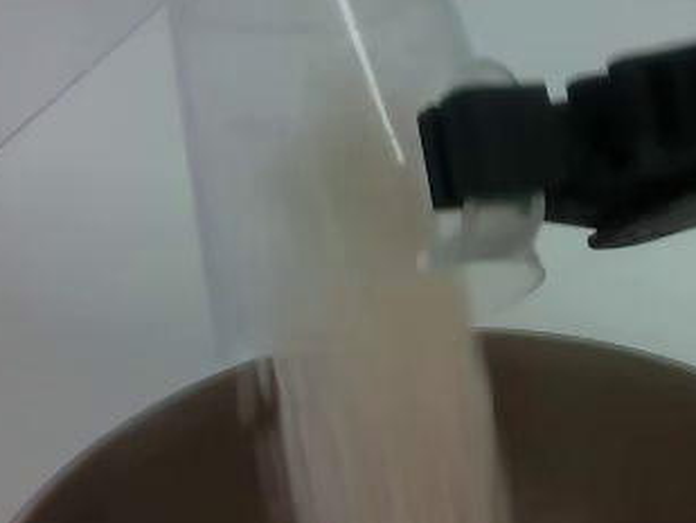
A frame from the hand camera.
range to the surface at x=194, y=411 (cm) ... 34.7
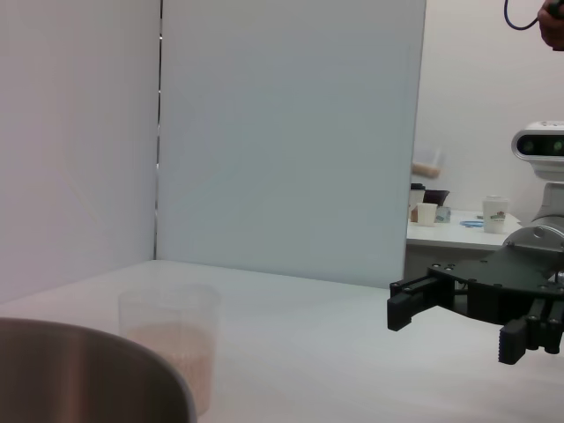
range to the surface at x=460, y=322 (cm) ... 61.3
